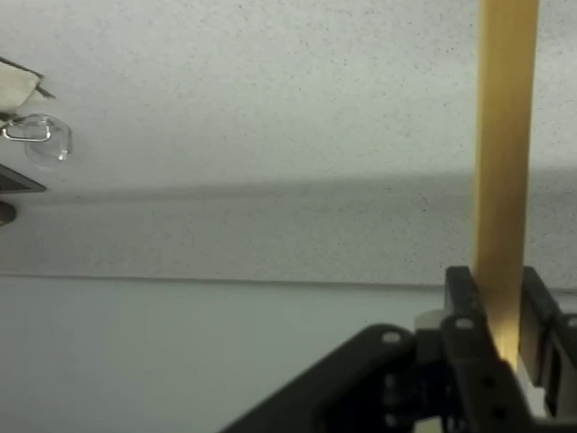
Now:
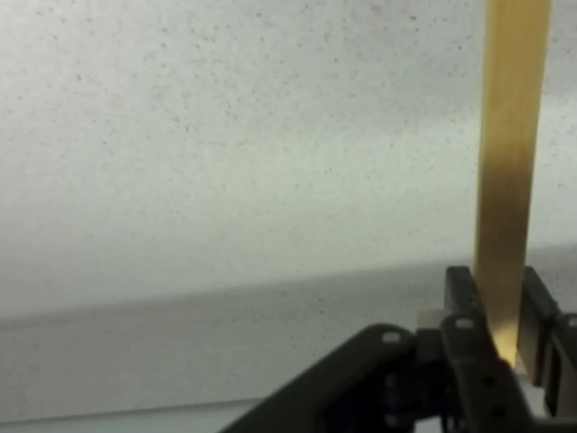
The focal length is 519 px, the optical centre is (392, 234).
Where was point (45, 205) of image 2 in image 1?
[185, 73]
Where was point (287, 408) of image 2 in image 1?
on the gripper
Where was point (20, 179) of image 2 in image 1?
[166, 43]
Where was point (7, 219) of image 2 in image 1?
[152, 86]
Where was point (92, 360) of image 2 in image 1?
[215, 234]
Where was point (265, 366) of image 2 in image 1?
[367, 255]
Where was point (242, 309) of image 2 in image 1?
[350, 201]
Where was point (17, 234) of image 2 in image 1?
[159, 102]
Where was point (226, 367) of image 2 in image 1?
[331, 253]
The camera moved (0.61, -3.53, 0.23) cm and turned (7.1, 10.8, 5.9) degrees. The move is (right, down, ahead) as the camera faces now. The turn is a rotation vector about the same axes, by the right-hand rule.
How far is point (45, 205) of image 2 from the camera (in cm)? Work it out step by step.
Match in image 1: (185, 73)
Lens distortion: small
With the camera's turn undone = (185, 73) rotated by (-7.1, -10.8, -5.9) degrees = (55, 157)
Parallax in y = 157 - 205 = -48 px
Pixels from centre = 157 - 234 = -77 px
Depth = (focal length * move down - pixels from centre * move ahead) / parallax = (519 * (-3.53) - (-77) * 0.23) / (-48) = (-1832.07 - (-17.71)) / (-48) = -1814.36 / (-48) = 37.8 cm
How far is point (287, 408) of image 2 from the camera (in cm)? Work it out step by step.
Match in image 1: it moves with the camera, so can't triangulate
Depth by eye: about 9.7 cm
